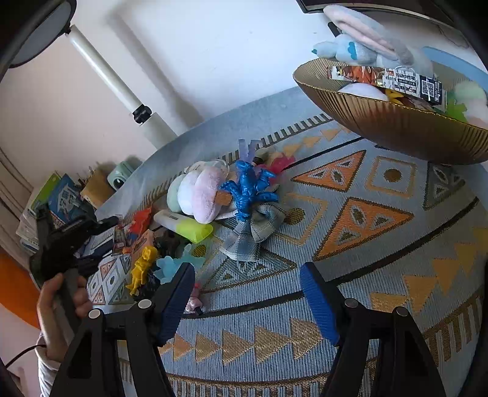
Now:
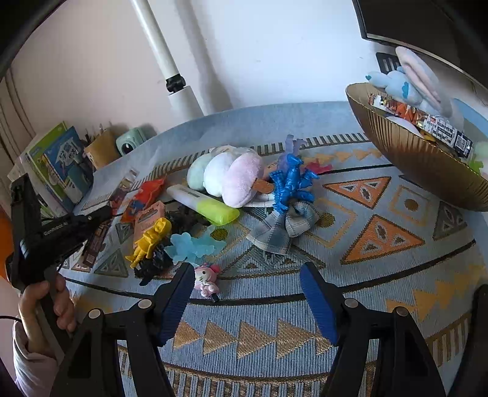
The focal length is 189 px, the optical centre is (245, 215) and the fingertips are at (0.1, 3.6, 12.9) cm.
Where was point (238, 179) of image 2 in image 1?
[200, 197]
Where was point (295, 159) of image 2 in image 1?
[242, 165]
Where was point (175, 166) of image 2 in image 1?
[158, 193]
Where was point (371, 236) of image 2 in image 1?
[346, 223]
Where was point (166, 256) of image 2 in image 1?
[156, 280]
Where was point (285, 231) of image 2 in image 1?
[251, 237]
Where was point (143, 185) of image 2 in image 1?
[135, 216]
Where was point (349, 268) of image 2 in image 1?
[324, 264]
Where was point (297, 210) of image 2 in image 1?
[262, 213]
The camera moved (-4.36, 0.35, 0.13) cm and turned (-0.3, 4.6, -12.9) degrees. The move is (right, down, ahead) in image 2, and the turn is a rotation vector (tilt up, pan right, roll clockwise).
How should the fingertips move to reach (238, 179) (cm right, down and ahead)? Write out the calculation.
Same point in image 1: (200, 197)
Lens distortion: small
With the camera's turn undone = (200, 197) rotated by (0.3, -4.6, 12.9) degrees = (189, 184)
Disparity in x = 189 − 238 = -49 px
Pixels from centre = 189 − 245 = -56 px
Depth = (focal length × move right − pixels from centre × move ahead) / disparity = (189 × (-4.36) − (-56) × 0.13) / (-49) = (-824.04 − (-7.28)) / (-49) = -816.76 / (-49) = 16.7 cm
Right of the camera = (x − centre x) × depth / focal length = (238 − 245) × 16.7 / 189 = -0.6 cm
Down from the camera = (y − centre y) × depth / focal length = (179 − 215) × 16.7 / 189 = -3.2 cm
From the fingertips = (right, down, depth) − fingertips = (-0.6, -3.2, 16.7) − (0.1, 3.6, 12.9) = (-0.7, -6.8, 3.8) cm
Is that point where the fingertips would close? no
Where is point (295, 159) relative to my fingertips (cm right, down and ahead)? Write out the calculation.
Same point in image 1: (242, 165)
Lens distortion: small
With the camera's turn undone = (242, 165) rotated by (0.3, -4.6, 12.9) degrees = (238, 163)
Disparity in x = 238 − 295 = -57 px
Pixels from centre = 238 − 245 = -7 px
Depth = (focal length × move right − pixels from centre × move ahead) / disparity = (189 × (-4.36) − (-7) × 0.13) / (-57) = (-824.04 − (-0.91)) / (-57) = -823.13 / (-57) = 14.4 cm
Right of the camera ≈ 4.0 cm
Down from the camera ≈ -4.5 cm
From the fingertips = (right, down, depth) − fingertips = (4.0, -4.5, 14.4) − (0.1, 3.6, 12.9) = (3.9, -8.1, 1.5) cm
Is that point where the fingertips would close? no
